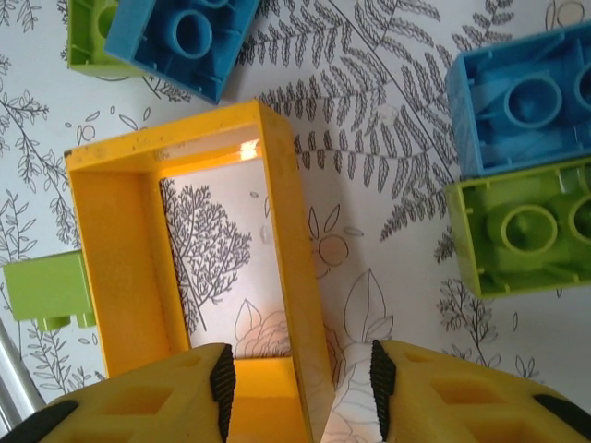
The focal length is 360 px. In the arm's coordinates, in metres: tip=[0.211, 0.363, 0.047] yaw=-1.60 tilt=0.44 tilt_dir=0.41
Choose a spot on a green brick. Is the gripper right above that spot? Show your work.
Green brick: pixel (46, 291)
Where the gripper would land: (308, 345)
Error right in the picture ≈ -0.082 m
Error up in the picture ≈ 0.015 m
Picture right, in the arm's axes = (cos(yaw), sin(yaw)) = (cos(-1.60), sin(-1.60)) = (-0.029, -1.000)
Picture up, in the arm's axes = (-sin(yaw), cos(yaw)) = (1.000, -0.029)
Move = error right · picture right + error up · picture up = -0.082 · (-0.029, -1.000) + 0.015 · (1.000, -0.029) = (0.017, 0.082) m
Target = tip + move = (0.211, 0.363) + (0.017, 0.082) = (0.228, 0.445) m
Length of the move = √(0.017² + 0.082²) = 0.084 m
Lined up (within 0.02 m)? 0.084 ≥ 0.02, so no
